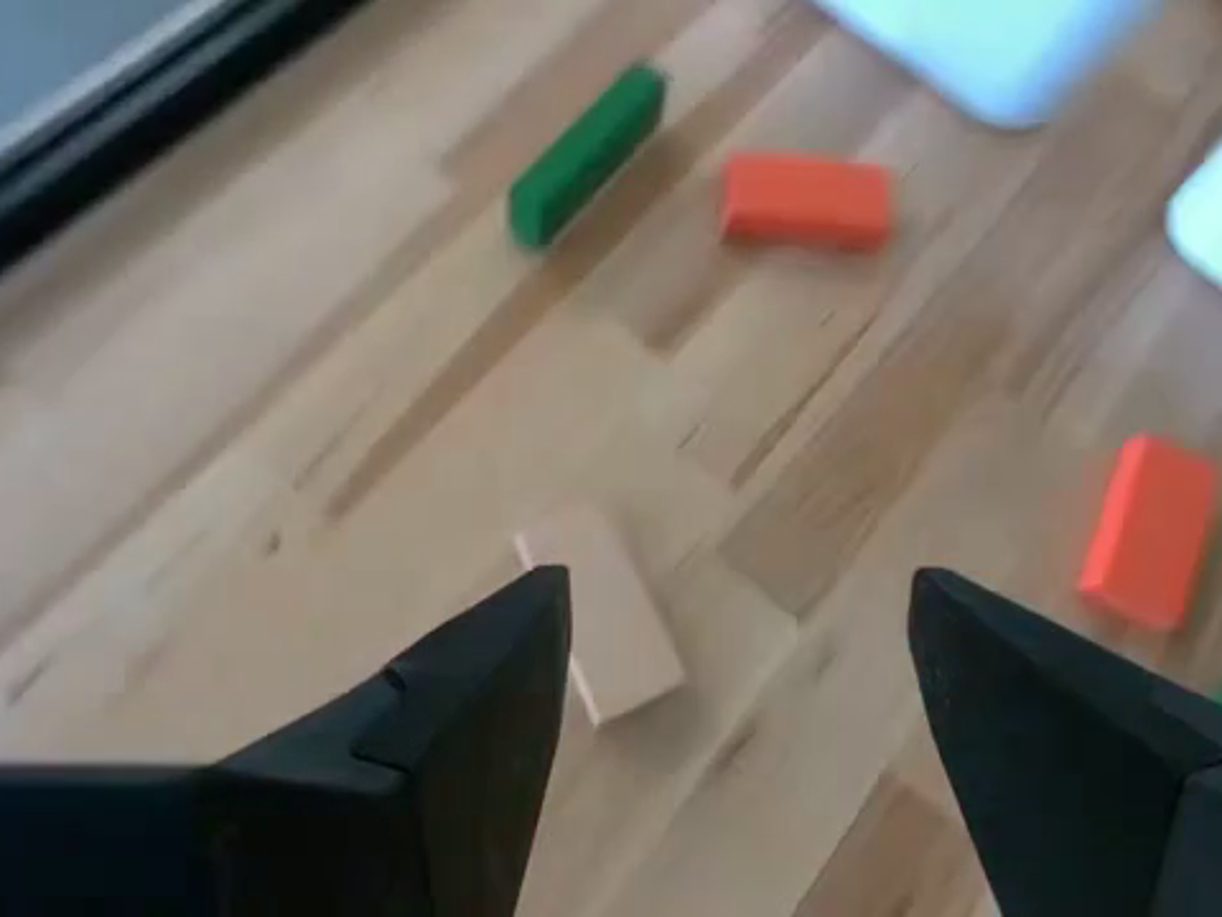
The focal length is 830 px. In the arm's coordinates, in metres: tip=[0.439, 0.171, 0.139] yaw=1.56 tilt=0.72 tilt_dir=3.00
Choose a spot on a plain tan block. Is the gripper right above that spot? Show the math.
Plain tan block: at (627, 671)
Going straight down, the gripper lands at: (659, 704)
Gap right in the picture: about -0.010 m
Gap up in the picture: about 0.010 m
Picture right, in the arm's axes = (cos(yaw), sin(yaw)) = (cos(1.56), sin(1.56)) = (0.011, 1.000)
Picture up, in the arm's axes = (-sin(yaw), cos(yaw)) = (-1.000, 0.011)
Move = gap right * picture right + gap up * picture up = -0.010 * (0.011, 1.000) + 0.010 * (-1.000, 0.011) = (-0.010, -0.010) m
Target = tip + move = (0.439, 0.171) + (-0.010, -0.010) = (0.429, 0.161) m
Distance to move = sqrt((-0.010)^2 + (-0.010)^2) = 0.014 m
Lined up (within 0.02 m)? 0.014 < 0.02, so yes
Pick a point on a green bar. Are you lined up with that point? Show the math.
Green bar: at (609, 131)
Going straight down, the gripper lands at: (659, 704)
Gap right in the picture: about -0.021 m
Gap up in the picture: about 0.191 m
Picture right, in the arm's axes = (cos(yaw), sin(yaw)) = (cos(1.56), sin(1.56)) = (0.011, 1.000)
Picture up, in the arm's axes = (-sin(yaw), cos(yaw)) = (-1.000, 0.011)
Move = gap right * picture right + gap up * picture up = -0.021 * (0.011, 1.000) + 0.191 * (-1.000, 0.011) = (-0.191, -0.019) m
Target = tip + move = (0.439, 0.171) + (-0.191, -0.019) = (0.248, 0.152) m
Distance to move = sqrt((-0.191)^2 + (-0.019)^2) = 0.192 m
Lined up (within 0.02 m)? 0.192 >= 0.02, so no
